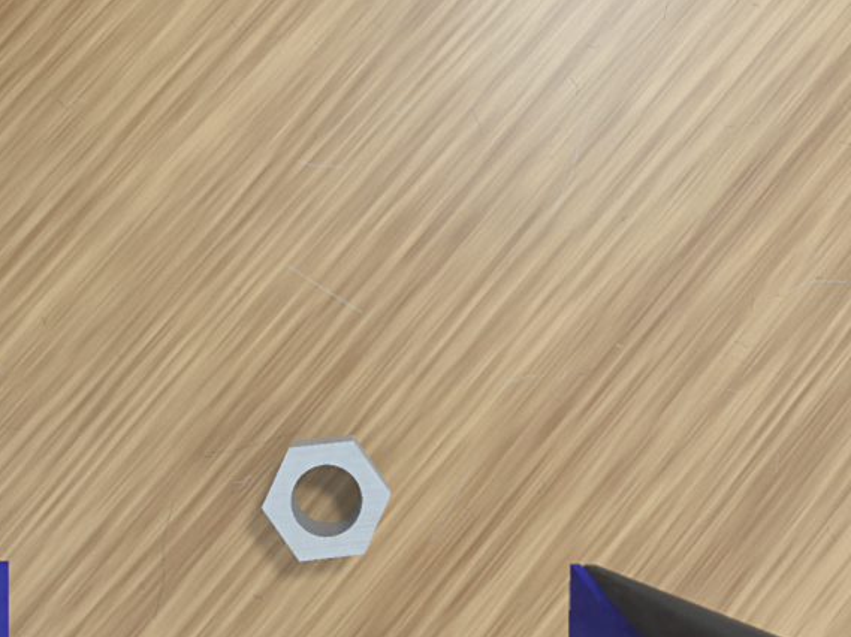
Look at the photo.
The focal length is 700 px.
teleop check: sideways distance from claw to the spot at (77,395)?
[A] 3 inches left
[B] 3 inches right
Answer:
A
Operator check: the spot at (383,35) left or right of TCP?
[A] left
[B] right
Answer:
B
The nut closer than 5 inches to the fingertips?
[A] Yes
[B] No
Answer:
A
